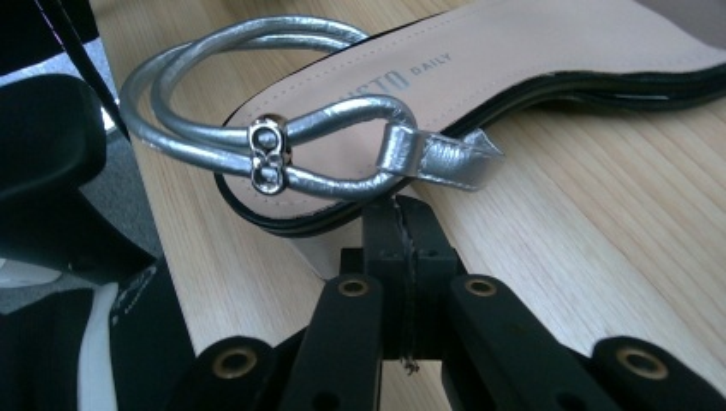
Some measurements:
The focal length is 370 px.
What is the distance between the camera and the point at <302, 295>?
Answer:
approximately 144mm
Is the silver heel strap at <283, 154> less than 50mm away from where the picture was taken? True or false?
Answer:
false
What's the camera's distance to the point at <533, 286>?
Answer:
approximately 131mm
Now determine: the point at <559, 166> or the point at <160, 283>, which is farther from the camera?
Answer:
the point at <160, 283>
